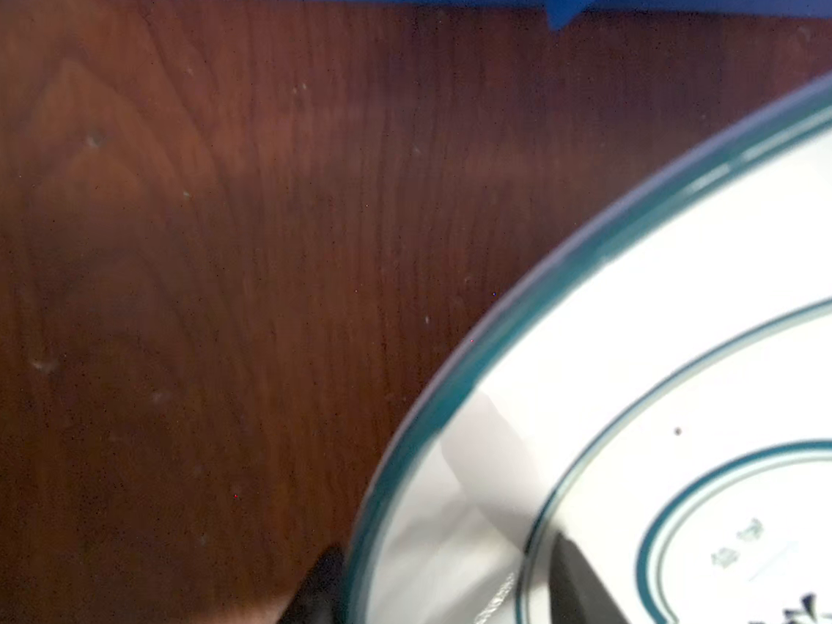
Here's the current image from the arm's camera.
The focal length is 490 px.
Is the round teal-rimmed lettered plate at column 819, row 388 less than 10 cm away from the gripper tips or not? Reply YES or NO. YES.
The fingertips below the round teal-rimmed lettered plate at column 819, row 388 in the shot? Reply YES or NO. YES.
